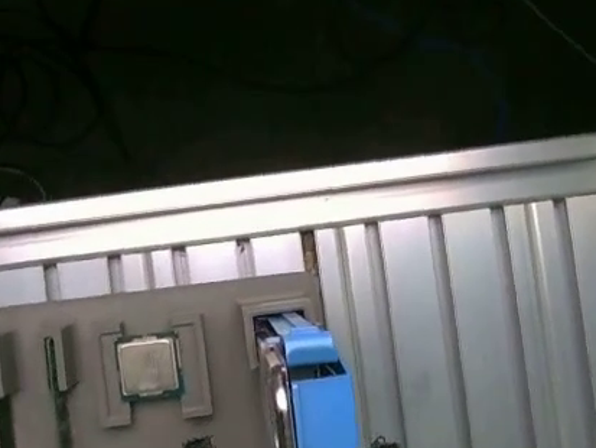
Question: For the spot at [479, 68] and the spot at [209, 252], which is farther from the camera? Tell me briefly.
Answer: That would be the spot at [479, 68].

Question: I want to know how far the upright disk located at [319, 401] is from the camera. Tell me briefly.
Answer: The camera is 7.5 inches from the upright disk located at [319, 401].

Question: I'd like to know the distance between the upright disk located at [319, 401] and the spot at [345, 94]. Tell me briefly.
Answer: 42.2 inches or so.

Question: what depth is the spot at [208, 383] at
Tell me briefly.
Answer: Maybe 12.6 inches.

Question: How far does the spot at [171, 70] lie from the point of view of this shot? Tell me briefly.
Answer: Somewhere near 45.9 inches.

Question: camera to the spot at [364, 110] distance pls
Tell me briefly.
Answer: Around 47.7 inches.

